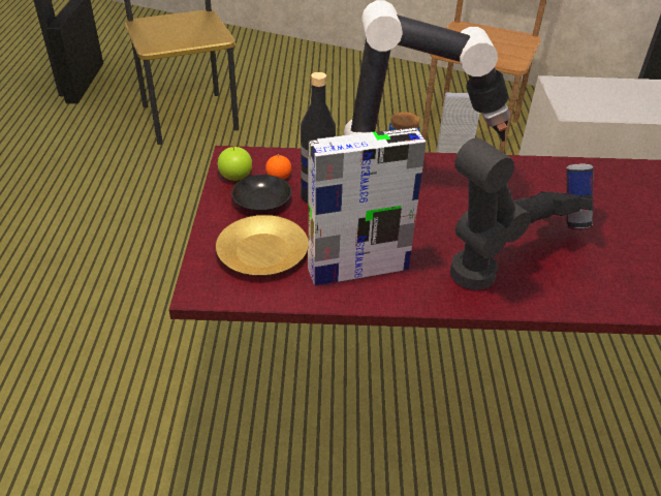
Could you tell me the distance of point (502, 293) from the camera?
1.315m

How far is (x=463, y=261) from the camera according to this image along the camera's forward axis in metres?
1.320

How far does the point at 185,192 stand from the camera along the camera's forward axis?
9.561 feet

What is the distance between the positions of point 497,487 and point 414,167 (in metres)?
1.122

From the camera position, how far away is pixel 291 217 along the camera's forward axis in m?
1.482

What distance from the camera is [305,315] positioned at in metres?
1.265

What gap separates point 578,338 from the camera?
2.324 metres

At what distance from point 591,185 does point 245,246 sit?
2.419 feet

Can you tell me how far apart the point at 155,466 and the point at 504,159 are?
1.365 m

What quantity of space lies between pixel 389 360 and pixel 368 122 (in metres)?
1.082

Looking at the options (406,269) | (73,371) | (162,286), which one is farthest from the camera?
(162,286)

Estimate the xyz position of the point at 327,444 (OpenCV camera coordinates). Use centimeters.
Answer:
(-0.8, 58.4, 197.9)

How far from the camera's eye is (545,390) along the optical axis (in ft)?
7.059

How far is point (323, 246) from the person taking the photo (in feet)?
4.123

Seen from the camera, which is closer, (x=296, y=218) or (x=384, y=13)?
(x=384, y=13)

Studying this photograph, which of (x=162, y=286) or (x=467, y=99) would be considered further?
(x=467, y=99)

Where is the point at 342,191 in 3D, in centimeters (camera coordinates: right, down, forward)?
(2.1, -10.0, 118.4)
